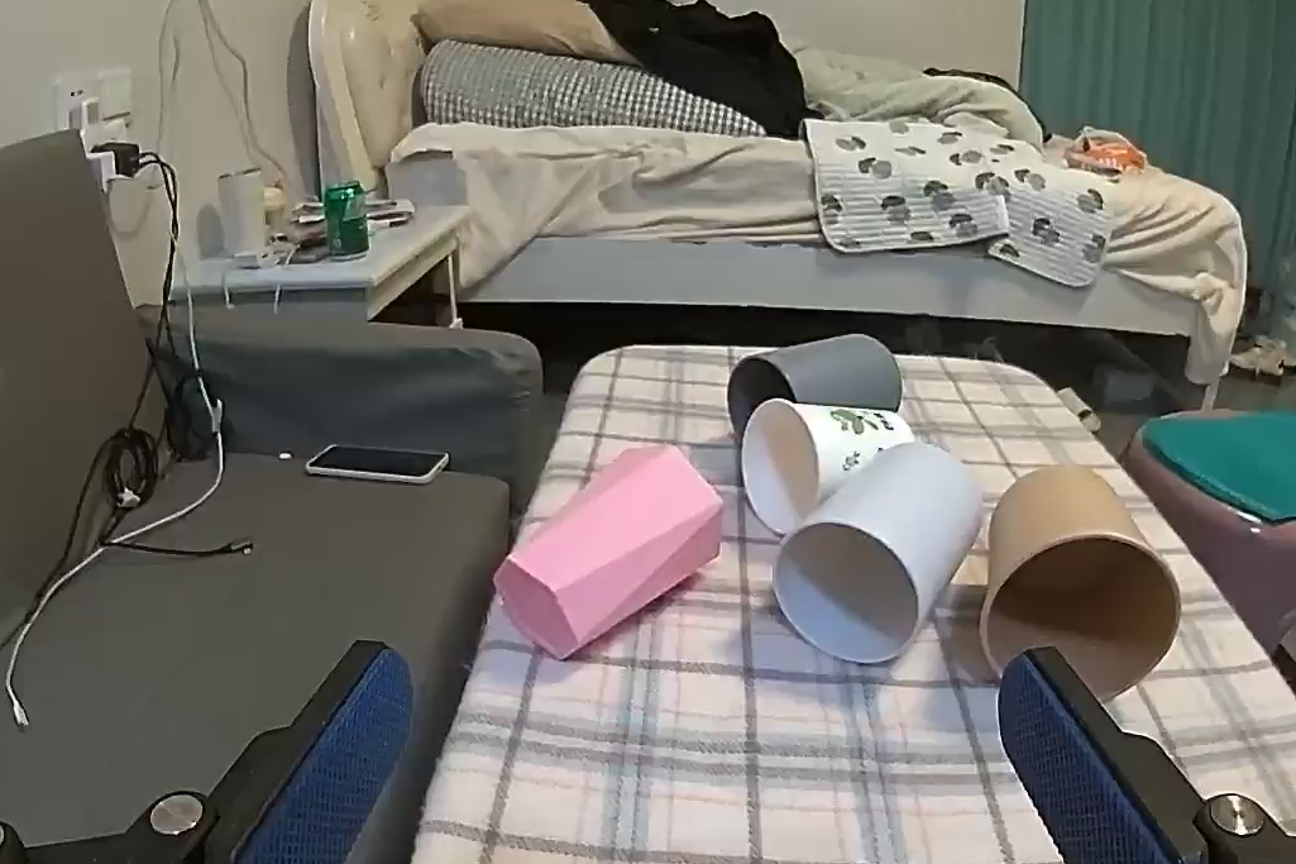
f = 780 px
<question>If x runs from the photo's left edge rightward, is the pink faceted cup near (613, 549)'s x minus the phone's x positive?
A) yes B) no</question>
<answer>A) yes</answer>
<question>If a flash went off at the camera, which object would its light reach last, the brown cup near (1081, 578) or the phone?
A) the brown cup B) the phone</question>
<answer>B) the phone</answer>
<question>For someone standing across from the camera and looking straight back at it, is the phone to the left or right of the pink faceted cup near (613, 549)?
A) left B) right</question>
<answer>B) right</answer>
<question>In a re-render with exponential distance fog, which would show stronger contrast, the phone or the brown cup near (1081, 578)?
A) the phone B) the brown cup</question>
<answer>B) the brown cup</answer>
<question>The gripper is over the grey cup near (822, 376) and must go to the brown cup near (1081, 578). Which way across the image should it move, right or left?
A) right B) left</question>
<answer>A) right</answer>
